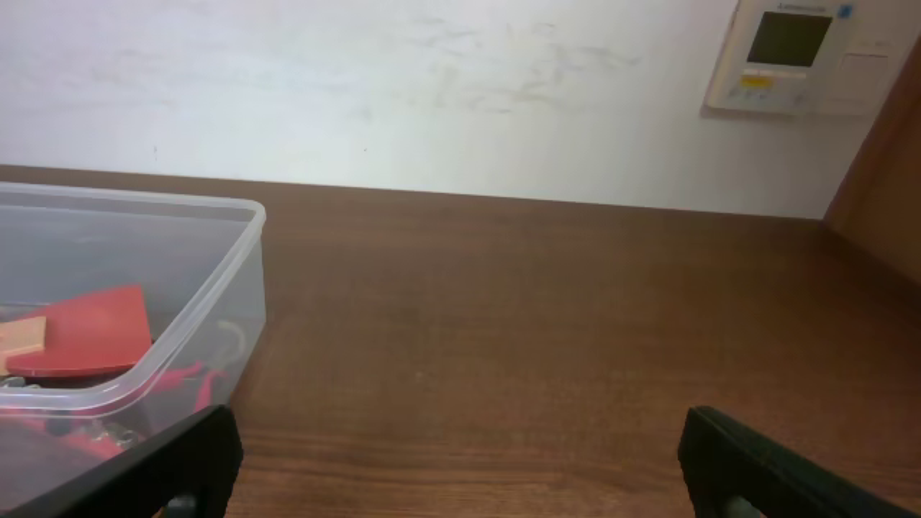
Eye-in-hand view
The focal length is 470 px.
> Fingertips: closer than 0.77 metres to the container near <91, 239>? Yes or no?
Yes
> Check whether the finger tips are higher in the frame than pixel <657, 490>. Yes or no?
Yes
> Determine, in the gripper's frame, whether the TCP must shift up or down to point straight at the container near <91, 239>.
Down
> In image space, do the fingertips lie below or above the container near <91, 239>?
Below
